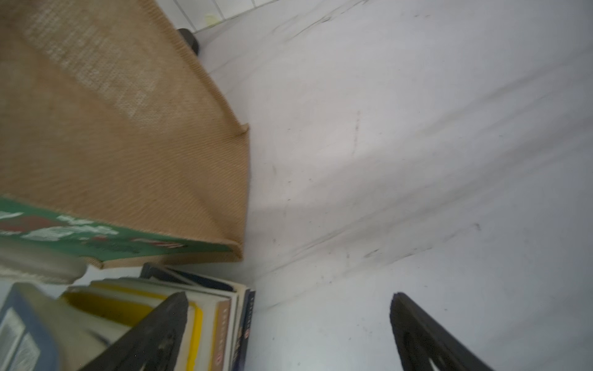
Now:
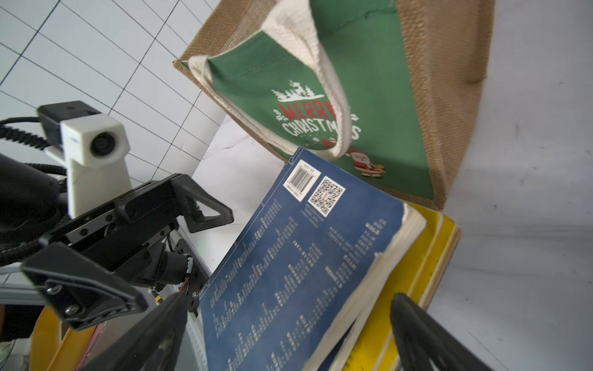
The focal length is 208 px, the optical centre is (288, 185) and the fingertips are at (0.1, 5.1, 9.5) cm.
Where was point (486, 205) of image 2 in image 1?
[269, 241]
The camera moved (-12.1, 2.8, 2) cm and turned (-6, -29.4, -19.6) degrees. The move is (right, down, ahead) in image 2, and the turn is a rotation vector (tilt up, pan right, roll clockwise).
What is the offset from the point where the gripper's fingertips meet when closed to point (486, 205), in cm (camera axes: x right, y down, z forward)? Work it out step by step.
In image 1: (269, 241)
Lens distortion: small
With the camera's turn undone = (269, 241) rotated by (6, 29.4, 19.6) degrees = (363, 230)
Parallax in x = 363 − 486 = -123 px
Pixels from centre = 363 − 288 = 75 px
Depth = (focal length × move right − pixels from centre × move ahead) / parallax = (208 × (-12.1) − 75 × 2) / (-123) = (-2516.8 − 150) / (-123) = -2666.8 / (-123) = 21.7 cm
Right of the camera ≈ 20.9 cm
Down from the camera ≈ 1.9 cm
From the fingertips = (right, down, depth) − fingertips = (20.9, 1.9, 21.7) − (0.1, 5.1, 9.5) = (20.8, -3.2, 12.2) cm
Would closing now pinch that exact spot? no
